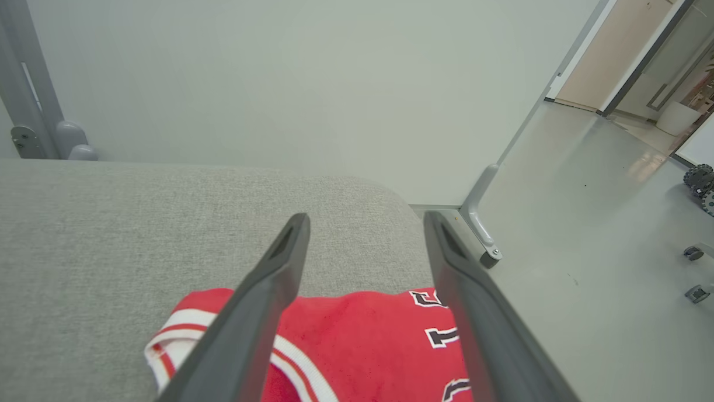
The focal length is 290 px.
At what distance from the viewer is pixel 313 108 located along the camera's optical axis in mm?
558

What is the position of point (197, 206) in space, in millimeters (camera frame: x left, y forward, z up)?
(127, 228, -4)

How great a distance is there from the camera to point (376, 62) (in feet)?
1.762

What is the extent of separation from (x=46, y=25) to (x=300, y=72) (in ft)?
1.162

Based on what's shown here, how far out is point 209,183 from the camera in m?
0.253

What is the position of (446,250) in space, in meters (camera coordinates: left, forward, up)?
(-0.027, 0.089, -0.015)

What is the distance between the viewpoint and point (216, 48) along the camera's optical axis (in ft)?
1.460

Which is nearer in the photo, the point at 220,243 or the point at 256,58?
the point at 220,243

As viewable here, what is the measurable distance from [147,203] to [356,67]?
1.427 feet

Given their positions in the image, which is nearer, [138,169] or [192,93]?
[138,169]

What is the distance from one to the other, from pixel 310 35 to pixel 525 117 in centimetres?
58.5

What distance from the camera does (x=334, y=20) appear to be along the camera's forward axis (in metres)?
0.472

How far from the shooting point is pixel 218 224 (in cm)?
22.4

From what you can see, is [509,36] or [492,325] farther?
[509,36]

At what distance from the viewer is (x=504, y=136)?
2.523 ft

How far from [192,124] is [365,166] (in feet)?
1.203

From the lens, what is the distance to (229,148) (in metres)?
0.556

